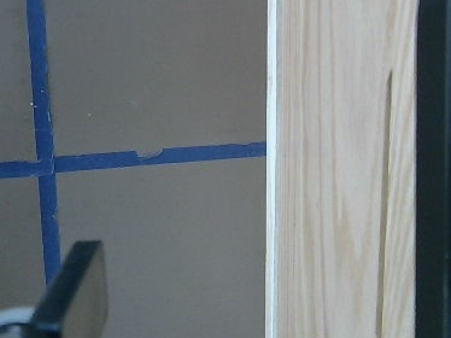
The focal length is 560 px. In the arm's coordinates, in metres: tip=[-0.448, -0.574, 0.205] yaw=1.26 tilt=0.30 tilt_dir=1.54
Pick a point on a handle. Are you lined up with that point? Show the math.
Handle: at (443, 134)
Where the gripper would land: (167, 146)
Offset right in the picture ≈ 0.029 m
Offset up in the picture ≈ 0.038 m
Picture right, in the arm's axes = (cos(yaw), sin(yaw)) = (cos(1.26), sin(1.26)) = (0.306, 0.952)
Picture up, in the arm's axes = (-sin(yaw), cos(yaw)) = (-0.952, 0.306)
Move = offset right · picture right + offset up · picture up = 0.029 · (0.306, 0.952) + 0.038 · (-0.952, 0.306) = (-0.027, 0.039) m
Goal = tip + move = (-0.448, -0.574) + (-0.027, 0.039) = (-0.475, -0.535) m
Length of the move = √((-0.027)² + 0.039²) = 0.047 m
Lined up (within 0.02 m)? 0.047 ≥ 0.02, so no
